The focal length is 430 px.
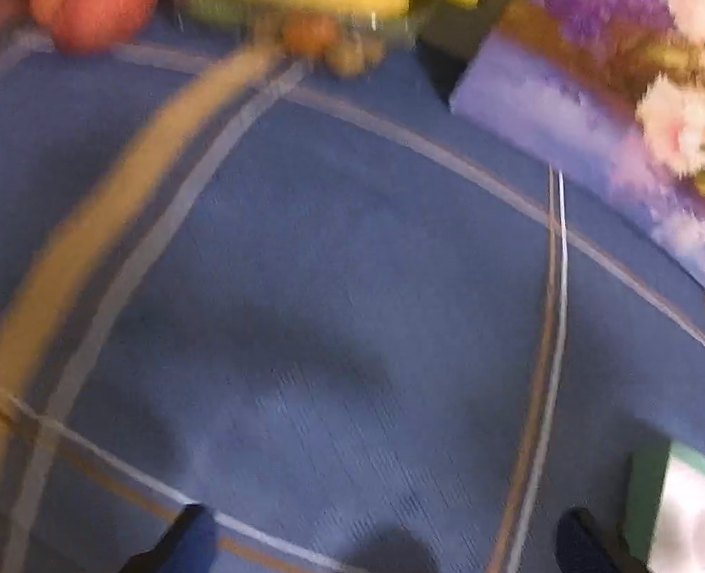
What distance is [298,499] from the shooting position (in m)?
0.14

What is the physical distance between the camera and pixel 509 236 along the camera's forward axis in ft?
0.78

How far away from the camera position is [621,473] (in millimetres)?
184

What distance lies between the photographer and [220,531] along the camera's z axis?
0.421ft

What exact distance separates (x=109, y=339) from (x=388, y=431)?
0.390 feet

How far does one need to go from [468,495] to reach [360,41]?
0.28 meters

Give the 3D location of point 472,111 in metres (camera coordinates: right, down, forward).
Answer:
(0.083, -0.131, 0.289)

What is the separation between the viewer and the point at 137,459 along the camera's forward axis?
0.13 m

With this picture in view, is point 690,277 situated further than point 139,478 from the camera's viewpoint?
Yes

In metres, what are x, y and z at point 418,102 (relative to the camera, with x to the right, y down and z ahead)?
(0.043, -0.132, 0.283)

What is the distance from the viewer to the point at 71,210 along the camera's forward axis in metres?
0.17

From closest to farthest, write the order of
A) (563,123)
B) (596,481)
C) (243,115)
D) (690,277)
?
(596,481) → (243,115) → (563,123) → (690,277)

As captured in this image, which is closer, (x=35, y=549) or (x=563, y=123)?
(x=35, y=549)

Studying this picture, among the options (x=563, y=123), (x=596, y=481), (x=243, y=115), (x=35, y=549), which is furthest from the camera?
(x=563, y=123)

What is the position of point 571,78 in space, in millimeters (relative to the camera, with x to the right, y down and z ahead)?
(144, -154, 248)

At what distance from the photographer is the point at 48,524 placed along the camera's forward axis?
110 mm

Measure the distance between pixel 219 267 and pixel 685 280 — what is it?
0.36 metres

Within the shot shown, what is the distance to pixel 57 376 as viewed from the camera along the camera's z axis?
5.43 inches

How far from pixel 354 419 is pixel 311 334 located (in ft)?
0.13

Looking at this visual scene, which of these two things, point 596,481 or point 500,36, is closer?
point 596,481

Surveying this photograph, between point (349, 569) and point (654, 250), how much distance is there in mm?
337

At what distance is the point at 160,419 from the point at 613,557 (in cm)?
14.9

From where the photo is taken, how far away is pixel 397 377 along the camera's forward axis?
176 mm
